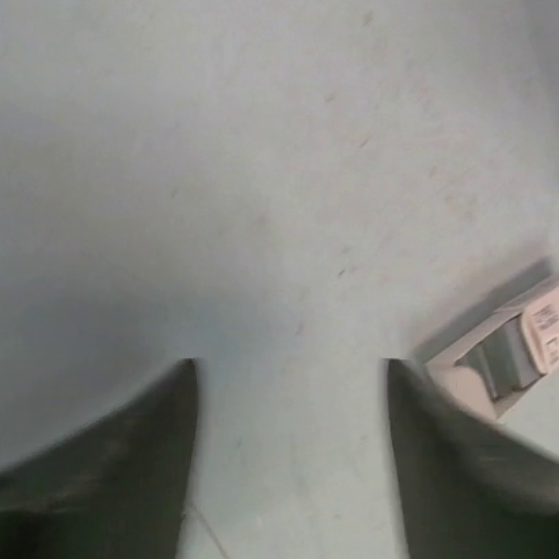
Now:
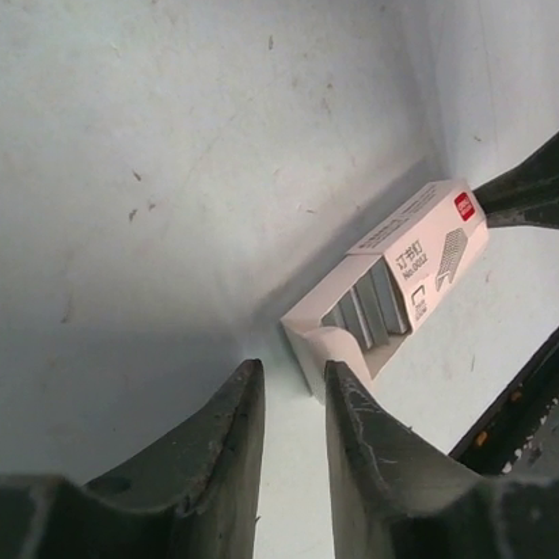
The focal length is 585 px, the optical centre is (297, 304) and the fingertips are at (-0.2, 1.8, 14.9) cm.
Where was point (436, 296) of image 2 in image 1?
out of view
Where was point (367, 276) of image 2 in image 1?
[499, 331]
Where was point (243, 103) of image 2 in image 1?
[413, 210]
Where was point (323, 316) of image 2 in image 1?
[458, 358]
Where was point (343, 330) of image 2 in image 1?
[473, 372]
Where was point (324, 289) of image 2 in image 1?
[465, 341]
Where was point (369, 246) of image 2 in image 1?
[510, 307]
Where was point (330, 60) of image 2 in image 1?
[473, 185]
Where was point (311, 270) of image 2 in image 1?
[454, 329]
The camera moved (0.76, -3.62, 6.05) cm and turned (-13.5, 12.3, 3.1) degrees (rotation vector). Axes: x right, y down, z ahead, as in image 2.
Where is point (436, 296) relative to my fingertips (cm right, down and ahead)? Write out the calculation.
In image 1: out of view, so can't triangulate
Depth by eye: about 18.6 cm
Right of the camera = (x - centre x) * depth / focal length = (436 - 297) * 18.6 / 585 = 4.4 cm
Down from the camera = (y - centre y) * depth / focal length = (296 - 304) * 18.6 / 585 = -0.3 cm
From the fingertips = (right, down, depth) - fingertips = (4.4, -0.3, 18.6) - (-0.2, 1.8, 14.9) = (4.6, -2.1, 3.7) cm
If I closed now, would that point be between the fingertips? no
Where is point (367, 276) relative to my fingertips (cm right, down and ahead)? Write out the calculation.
In image 1: (499, 331)
Lens distortion: small
Corrected for the turn = (499, 331) rotated by (13.5, -12.3, -3.1) degrees = (366, 186)
Disparity in y = 186 - 276 = -90 px
Pixels from centre = 186 - 304 = -118 px
Depth = (focal length * move down - pixels from centre * move ahead) / disparity = (585 * (-3.62) - (-118) * 6.05) / (-90) = (-2117.7 - (-713.9)) / (-90) = -1403.8 / (-90) = 15.6 cm
Right of the camera = (x - centre x) * depth / focal length = (367 - 297) * 15.6 / 585 = 1.9 cm
Down from the camera = (y - centre y) * depth / focal length = (276 - 304) * 15.6 / 585 = -0.7 cm
From the fingertips = (right, down, depth) - fingertips = (1.9, -0.7, 15.6) - (-0.2, 1.8, 14.9) = (2.1, -2.5, 0.7) cm
If I closed now, would that point be between the fingertips? no
